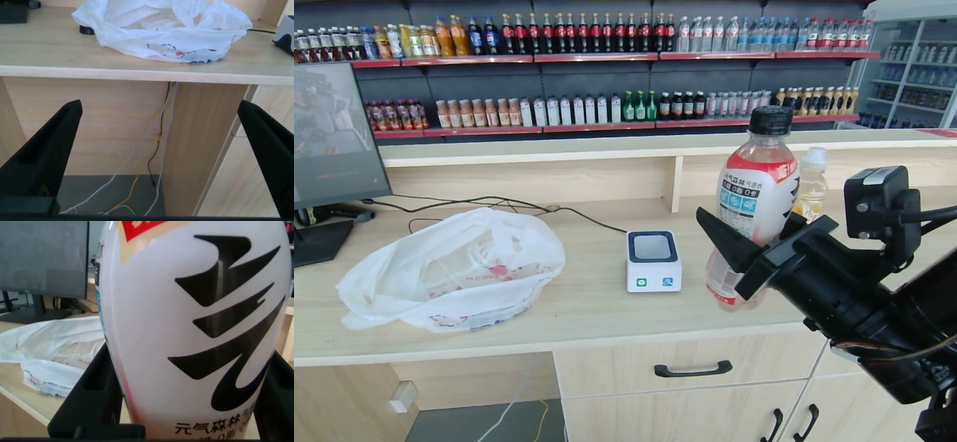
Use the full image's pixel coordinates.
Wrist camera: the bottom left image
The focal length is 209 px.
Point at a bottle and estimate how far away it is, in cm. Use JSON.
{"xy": [195, 329], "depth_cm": 5.9}
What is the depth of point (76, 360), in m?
0.55
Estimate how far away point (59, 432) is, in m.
0.07
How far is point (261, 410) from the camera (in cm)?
9.0
